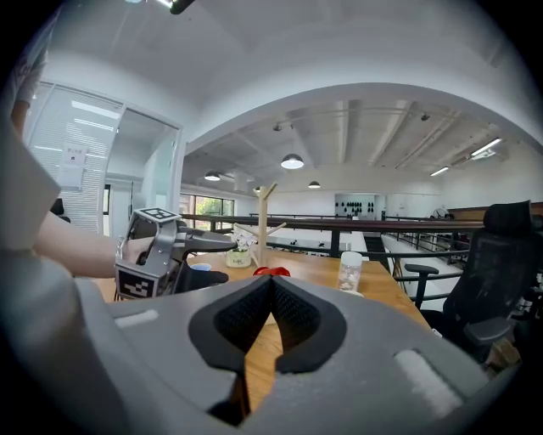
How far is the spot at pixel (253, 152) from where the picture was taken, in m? 4.844 m.
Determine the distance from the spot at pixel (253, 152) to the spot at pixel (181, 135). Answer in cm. 353.2 cm.
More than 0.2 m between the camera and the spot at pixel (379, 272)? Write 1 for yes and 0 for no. 1
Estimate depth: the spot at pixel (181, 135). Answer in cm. 158.9 cm.
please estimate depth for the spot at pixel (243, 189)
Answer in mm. 5208 mm.
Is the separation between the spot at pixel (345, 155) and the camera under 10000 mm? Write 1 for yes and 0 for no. 1
